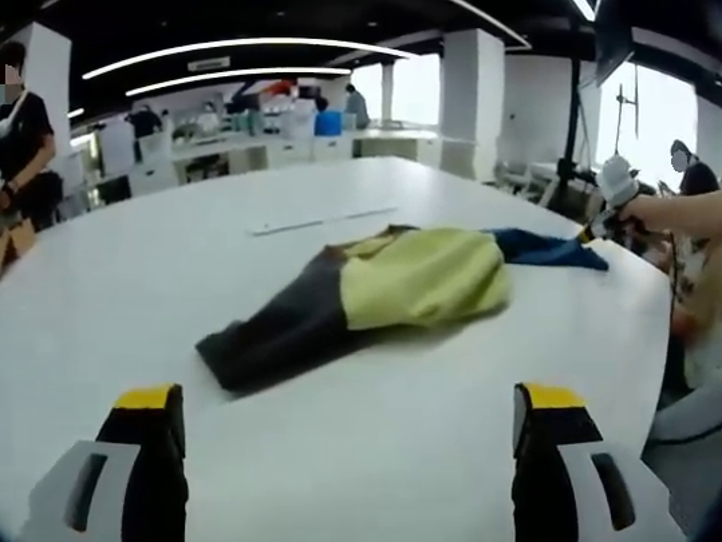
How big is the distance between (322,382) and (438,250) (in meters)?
0.192

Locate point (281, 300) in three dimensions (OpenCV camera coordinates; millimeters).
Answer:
(-76, 29, 266)

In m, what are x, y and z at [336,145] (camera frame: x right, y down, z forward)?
(-0.204, -1.114, 2.341)

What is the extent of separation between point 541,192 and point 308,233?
2579mm

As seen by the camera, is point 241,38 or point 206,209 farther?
point 241,38

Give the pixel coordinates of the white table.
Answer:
[67, 341]

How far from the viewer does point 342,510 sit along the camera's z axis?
4.96 inches

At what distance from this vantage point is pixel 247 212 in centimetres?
56.9

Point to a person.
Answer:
(16,141)

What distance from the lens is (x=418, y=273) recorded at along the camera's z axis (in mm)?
276

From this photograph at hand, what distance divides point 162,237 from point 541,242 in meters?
0.701

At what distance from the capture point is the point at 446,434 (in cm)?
17.4

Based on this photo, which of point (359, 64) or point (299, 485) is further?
point (359, 64)

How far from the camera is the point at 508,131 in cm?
373.7

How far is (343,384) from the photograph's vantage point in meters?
0.215

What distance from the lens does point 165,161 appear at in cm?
171.1

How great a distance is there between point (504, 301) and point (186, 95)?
6.435 m

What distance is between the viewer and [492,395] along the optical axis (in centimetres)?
20.1

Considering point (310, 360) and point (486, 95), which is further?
point (486, 95)
